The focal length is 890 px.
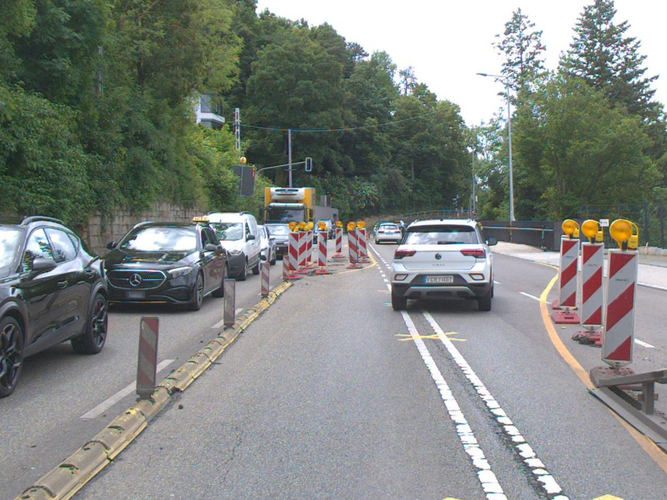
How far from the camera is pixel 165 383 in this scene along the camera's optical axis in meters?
8.64

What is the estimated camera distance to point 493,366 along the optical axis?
9.57 m

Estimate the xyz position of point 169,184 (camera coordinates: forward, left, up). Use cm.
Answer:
(3132, 567, 217)

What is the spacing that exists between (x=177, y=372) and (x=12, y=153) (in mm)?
9817

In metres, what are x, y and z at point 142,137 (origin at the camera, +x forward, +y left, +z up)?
(30.16, 6.38, 3.58)

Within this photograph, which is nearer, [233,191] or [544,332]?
[544,332]

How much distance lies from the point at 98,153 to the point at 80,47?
186 inches

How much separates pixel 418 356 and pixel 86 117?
619 inches

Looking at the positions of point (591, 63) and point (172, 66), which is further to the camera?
point (591, 63)

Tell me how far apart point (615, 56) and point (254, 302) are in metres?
50.7

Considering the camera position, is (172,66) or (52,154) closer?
(52,154)

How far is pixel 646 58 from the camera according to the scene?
60.2 meters

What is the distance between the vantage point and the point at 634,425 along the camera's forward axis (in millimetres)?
6795

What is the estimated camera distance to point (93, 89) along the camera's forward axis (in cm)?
2417

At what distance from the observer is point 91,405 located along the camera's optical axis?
25.3ft

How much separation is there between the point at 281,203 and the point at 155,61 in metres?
18.0

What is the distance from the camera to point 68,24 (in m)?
21.5

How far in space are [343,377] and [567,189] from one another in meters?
38.7

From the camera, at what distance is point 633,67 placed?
60940 mm

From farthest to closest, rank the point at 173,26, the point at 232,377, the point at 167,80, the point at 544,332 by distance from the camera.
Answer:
the point at 167,80 → the point at 173,26 → the point at 544,332 → the point at 232,377

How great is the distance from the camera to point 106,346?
10.7 metres

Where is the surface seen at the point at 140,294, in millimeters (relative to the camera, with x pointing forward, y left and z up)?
(15305, 3248, -722)

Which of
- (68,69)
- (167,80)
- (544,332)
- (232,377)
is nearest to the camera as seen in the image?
(232,377)
